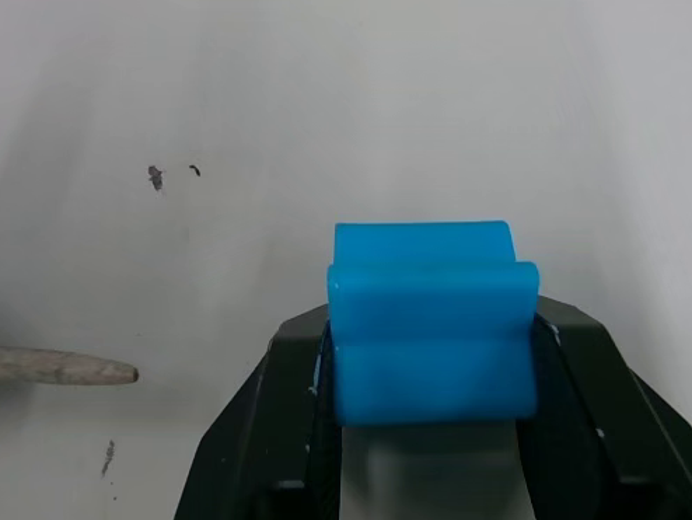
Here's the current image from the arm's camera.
Estimate how far from the lens the blue block at (434, 323) is. Tell me briefly. The camera is 77 millimeters from the blue block at (434, 323).
What's the camera depth reading for the spot at pixel (182, 367)? Tell me briefly. Depth: 103 millimeters.
Which is farther away in this picture, the spot at pixel (140, 464) or the spot at pixel (591, 388)? Tell me briefly. The farther one is the spot at pixel (140, 464).
The blue block at (434, 323) to the spot at pixel (406, 365), how far? Tell me briefly. I'd say 7 millimeters.
The spot at pixel (112, 234) and the spot at pixel (486, 321): which is further from the camera? Tell me briefly. The spot at pixel (112, 234) is farther.
Find the real distance, not the image one, between the spot at pixel (591, 388) and the spot at pixel (112, 234). Tell me briefly. 102 millimeters or so.
